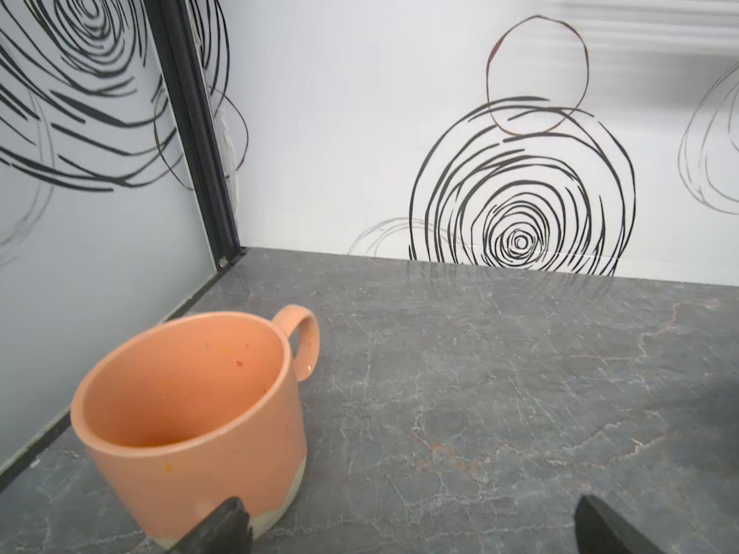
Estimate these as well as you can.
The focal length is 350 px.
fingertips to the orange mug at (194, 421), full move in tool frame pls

131 millimeters to the left; 64 millimeters down; 99 millimeters forward

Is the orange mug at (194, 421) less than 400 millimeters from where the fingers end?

yes

